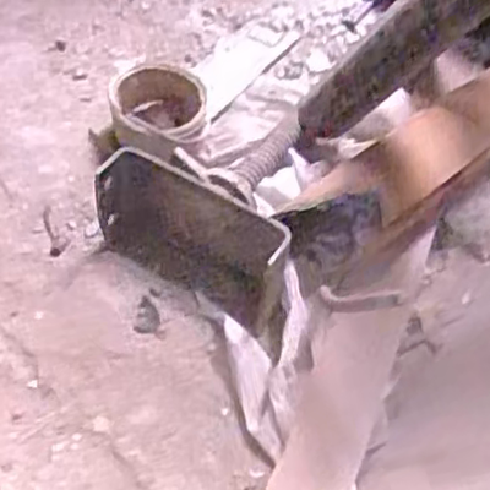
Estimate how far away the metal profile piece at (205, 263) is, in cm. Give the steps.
Edges: (96, 172), (282, 295)
Actual size: about 18.0 cm
Apparent size = sqrt((282 - 96)^2 + (295 - 172)^2) = 223 px
Focal length: about 850 px
Depth = focal length * actual size / apparent size = 850 * 18.0 / 223 = 68.6 cm
